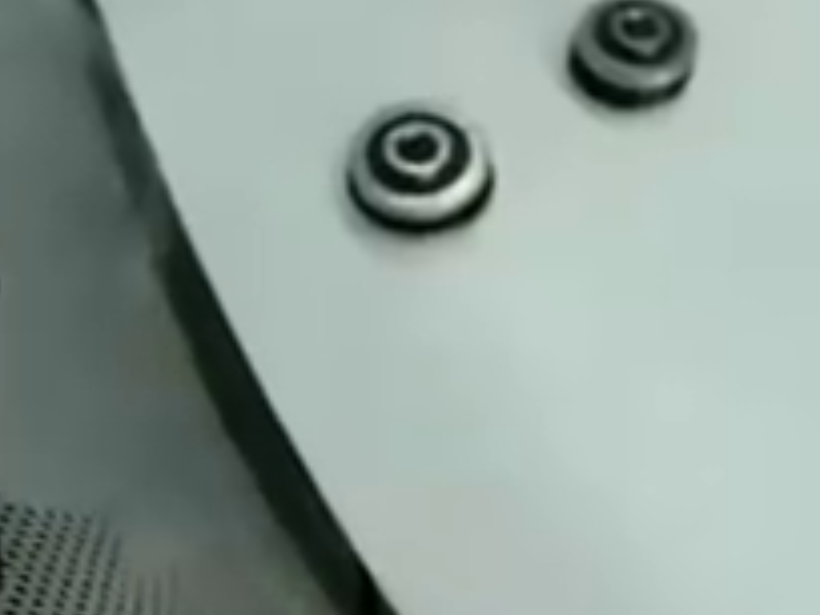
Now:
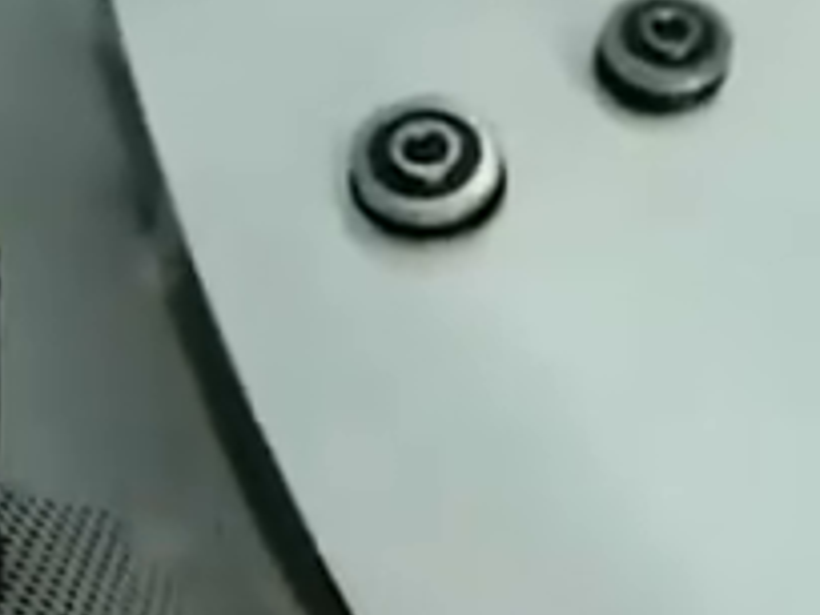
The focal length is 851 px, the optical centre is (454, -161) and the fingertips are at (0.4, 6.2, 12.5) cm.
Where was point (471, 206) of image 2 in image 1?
[461, 202]
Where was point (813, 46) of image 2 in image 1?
[778, 43]
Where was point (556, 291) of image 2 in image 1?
[543, 287]
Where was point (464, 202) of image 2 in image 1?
[455, 199]
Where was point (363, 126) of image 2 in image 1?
[359, 129]
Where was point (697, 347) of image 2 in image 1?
[681, 330]
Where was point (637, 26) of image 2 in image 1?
[608, 26]
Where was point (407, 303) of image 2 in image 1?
[405, 298]
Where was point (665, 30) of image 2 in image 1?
[635, 29]
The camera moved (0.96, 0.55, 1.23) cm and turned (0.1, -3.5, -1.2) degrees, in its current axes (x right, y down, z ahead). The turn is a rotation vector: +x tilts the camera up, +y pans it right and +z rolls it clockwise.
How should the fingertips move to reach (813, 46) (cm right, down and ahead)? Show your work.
Same point in image 1: (778, 43)
Lens distortion: too large to triangulate
Depth ~ 27.1 cm
Right of the camera ~ 12.5 cm
Down from the camera ~ 7.2 cm
Offset = (right, down, depth) - fingertips = (12.5, 7.2, 27.1) - (0.4, 6.2, 12.5) = (12.1, 1.0, 14.6) cm
Between the fingers? no
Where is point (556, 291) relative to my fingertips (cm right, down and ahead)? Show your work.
Same point in image 1: (543, 287)
Lens distortion: too large to triangulate
Depth ~ 20.1 cm
Right of the camera ~ 2.7 cm
Down from the camera ~ 11.9 cm
Offset = (right, down, depth) - fingertips = (2.7, 11.9, 20.1) - (0.4, 6.2, 12.5) = (2.3, 5.7, 7.6) cm
Between the fingers? no
